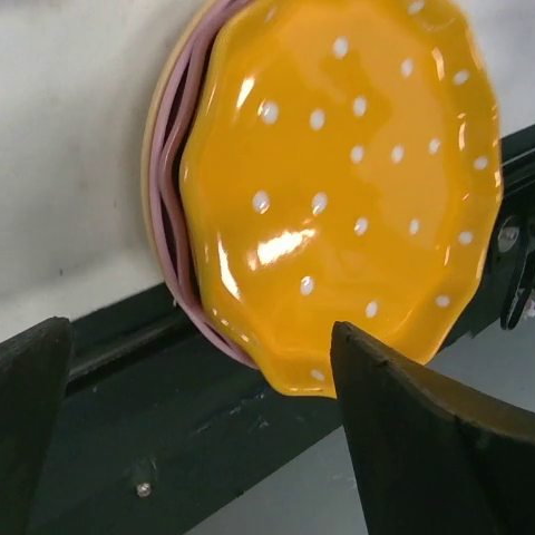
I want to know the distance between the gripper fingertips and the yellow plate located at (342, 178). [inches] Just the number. 4.4
